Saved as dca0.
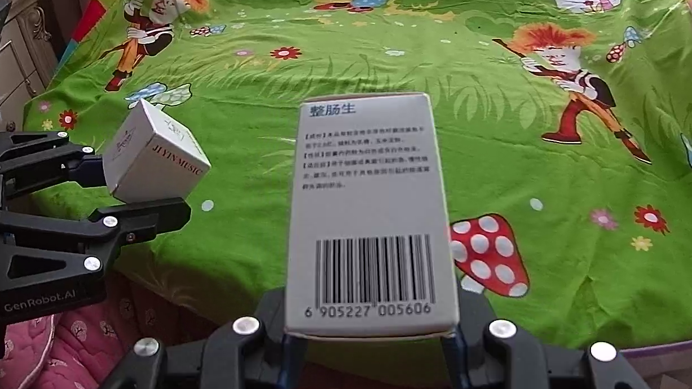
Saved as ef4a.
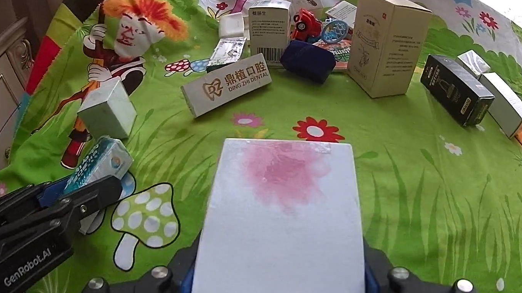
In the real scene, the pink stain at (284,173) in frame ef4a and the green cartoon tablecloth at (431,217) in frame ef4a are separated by 109 mm, point to point.
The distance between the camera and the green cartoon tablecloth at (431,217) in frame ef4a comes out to 133 mm.
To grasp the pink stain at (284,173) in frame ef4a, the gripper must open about 34 mm.
